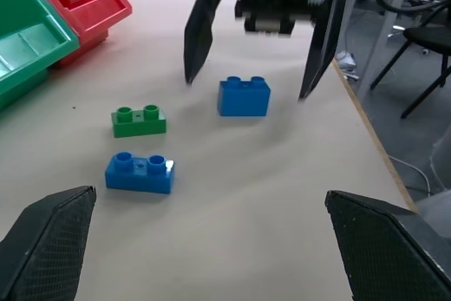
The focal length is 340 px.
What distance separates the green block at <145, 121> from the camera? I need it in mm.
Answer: approximately 211 millimeters
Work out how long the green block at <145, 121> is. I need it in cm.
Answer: approximately 3.2 centimeters
